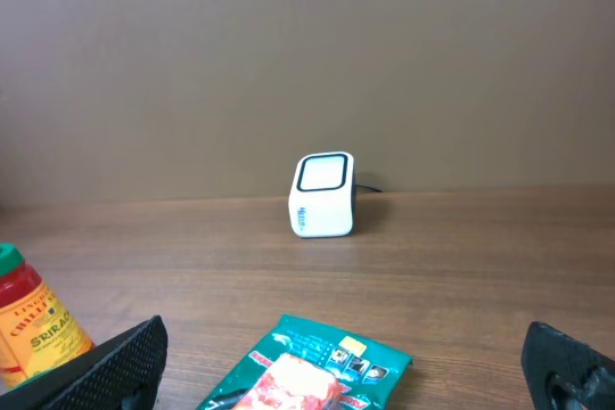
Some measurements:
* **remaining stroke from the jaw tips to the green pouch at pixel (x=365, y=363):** 5.6 inches.
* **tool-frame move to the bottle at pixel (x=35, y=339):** Left: 9.0 inches, down: 5.2 inches, forward: 5.1 inches.
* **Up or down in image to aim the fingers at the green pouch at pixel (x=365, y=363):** Down.
